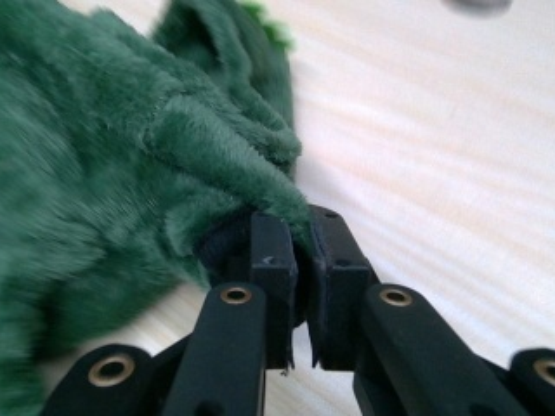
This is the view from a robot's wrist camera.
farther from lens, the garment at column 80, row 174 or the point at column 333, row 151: The point at column 333, row 151
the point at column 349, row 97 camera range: 0.21 metres
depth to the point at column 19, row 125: 0.10 metres
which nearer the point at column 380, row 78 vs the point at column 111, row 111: The point at column 111, row 111
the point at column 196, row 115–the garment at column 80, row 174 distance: 0.04 metres
